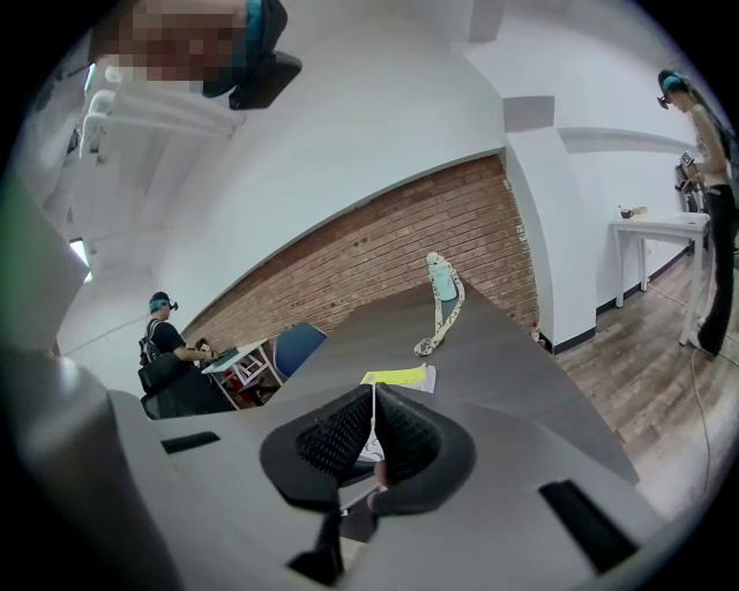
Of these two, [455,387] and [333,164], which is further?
[333,164]

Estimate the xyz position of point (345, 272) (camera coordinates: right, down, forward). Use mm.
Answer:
(-205, -190, 1435)

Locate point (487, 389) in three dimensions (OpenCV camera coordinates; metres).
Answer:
(0.230, 0.184, 0.278)

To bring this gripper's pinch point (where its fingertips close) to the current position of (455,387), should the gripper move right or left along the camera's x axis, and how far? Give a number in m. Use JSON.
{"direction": "right", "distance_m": 0.189}

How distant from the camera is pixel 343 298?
150.8 cm

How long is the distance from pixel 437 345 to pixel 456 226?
999 mm

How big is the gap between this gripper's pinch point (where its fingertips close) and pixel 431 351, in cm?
43.4

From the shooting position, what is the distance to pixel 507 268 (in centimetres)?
110.8

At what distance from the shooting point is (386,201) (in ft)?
3.93

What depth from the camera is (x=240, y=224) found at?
140.0 centimetres

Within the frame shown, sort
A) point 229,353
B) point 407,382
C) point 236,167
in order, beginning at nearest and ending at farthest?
point 407,382, point 236,167, point 229,353

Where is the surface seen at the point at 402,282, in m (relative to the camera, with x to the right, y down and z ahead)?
(0.251, -0.105, 1.340)

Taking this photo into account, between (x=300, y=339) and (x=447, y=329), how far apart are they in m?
1.22

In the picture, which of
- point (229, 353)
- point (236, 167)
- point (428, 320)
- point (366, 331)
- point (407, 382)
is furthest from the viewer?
point (229, 353)

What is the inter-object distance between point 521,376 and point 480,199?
49.04 inches

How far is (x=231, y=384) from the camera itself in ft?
7.52

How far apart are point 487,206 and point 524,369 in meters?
1.22

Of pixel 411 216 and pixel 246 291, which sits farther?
pixel 246 291

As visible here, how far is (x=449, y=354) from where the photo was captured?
434 millimetres

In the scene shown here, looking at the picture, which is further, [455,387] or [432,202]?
[432,202]

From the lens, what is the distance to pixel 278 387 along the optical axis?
2060 millimetres

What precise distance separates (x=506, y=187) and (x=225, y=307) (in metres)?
3.32

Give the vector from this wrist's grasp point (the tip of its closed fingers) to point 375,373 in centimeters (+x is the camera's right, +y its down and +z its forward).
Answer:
(2.3, 17.0, 36.5)

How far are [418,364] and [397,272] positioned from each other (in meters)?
0.95

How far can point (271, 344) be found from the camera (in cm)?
195.6

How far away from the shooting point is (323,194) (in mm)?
1145

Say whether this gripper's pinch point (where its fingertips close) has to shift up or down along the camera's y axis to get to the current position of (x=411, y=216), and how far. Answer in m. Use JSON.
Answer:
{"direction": "up", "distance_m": 0.633}
